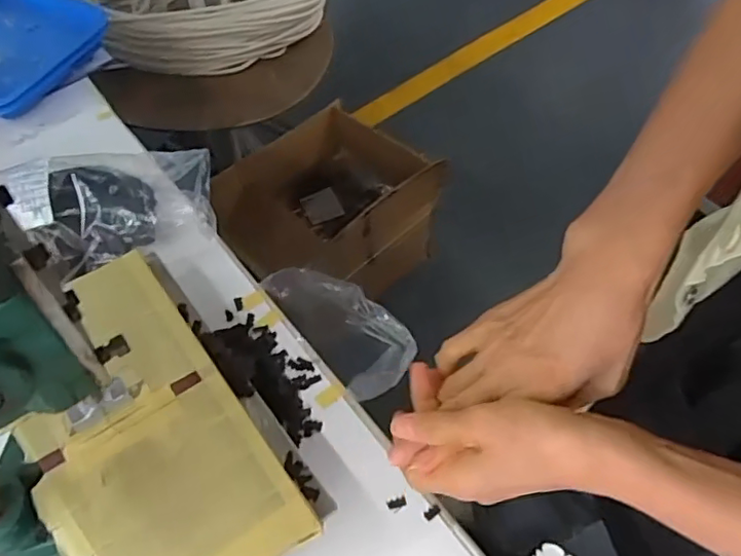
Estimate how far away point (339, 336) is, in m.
0.590
